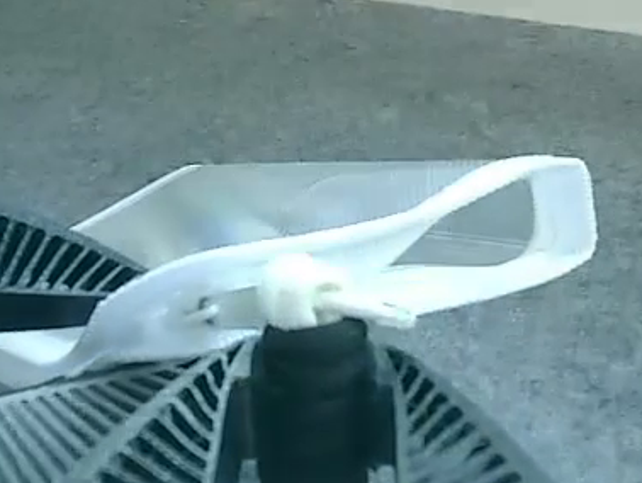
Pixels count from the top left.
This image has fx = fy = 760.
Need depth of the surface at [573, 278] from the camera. 31.1 cm
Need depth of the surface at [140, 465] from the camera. 9.5 cm
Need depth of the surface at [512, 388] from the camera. 27.7 cm
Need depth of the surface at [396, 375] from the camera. 11.9 cm
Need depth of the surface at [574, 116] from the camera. 38.9 cm
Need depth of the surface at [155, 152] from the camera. 41.0 cm
